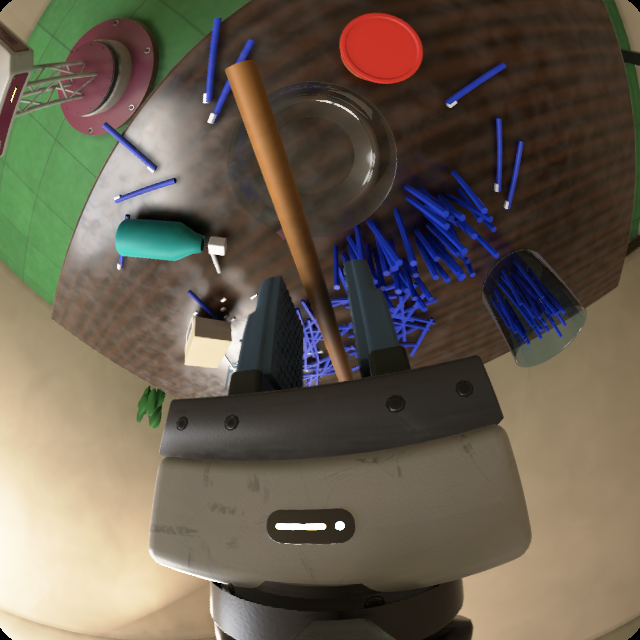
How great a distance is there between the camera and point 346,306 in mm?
539

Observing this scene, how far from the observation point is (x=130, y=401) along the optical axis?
5.913 ft

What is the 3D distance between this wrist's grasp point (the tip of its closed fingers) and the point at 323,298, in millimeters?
10

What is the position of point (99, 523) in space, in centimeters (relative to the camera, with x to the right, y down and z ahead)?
(-158.5, 146.3, 104.3)

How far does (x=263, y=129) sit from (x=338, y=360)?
12.5cm

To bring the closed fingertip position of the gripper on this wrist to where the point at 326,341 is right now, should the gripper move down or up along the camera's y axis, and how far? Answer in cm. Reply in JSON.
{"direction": "down", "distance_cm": 2.2}

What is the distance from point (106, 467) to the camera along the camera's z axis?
1.347 meters

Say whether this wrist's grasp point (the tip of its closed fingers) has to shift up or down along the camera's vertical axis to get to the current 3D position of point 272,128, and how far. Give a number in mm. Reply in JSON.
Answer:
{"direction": "up", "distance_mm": 49}

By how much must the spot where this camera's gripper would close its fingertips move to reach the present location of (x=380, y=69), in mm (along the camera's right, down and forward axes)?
(68, -274, 73)

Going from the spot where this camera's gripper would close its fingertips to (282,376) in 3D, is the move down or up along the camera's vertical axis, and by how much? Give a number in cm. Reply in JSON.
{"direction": "down", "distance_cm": 3.1}

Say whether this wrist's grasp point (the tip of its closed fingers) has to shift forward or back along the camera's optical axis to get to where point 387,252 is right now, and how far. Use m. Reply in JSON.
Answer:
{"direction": "forward", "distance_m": 0.202}

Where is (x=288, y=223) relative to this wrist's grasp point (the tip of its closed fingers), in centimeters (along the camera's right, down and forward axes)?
(-1.2, -2.4, -3.8)

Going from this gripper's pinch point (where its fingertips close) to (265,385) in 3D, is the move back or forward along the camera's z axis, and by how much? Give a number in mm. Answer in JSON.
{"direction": "back", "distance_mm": 47}

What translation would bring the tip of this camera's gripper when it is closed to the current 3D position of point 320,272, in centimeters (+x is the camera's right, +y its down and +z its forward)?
(0.0, -0.9, -1.8)

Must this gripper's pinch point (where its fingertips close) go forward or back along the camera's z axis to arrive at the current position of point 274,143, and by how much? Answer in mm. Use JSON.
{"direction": "back", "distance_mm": 59}

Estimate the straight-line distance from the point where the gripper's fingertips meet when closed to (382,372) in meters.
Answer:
0.066

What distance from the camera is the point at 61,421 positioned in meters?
1.198

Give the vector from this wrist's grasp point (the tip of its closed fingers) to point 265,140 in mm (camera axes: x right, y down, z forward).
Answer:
(-18, -46, -61)
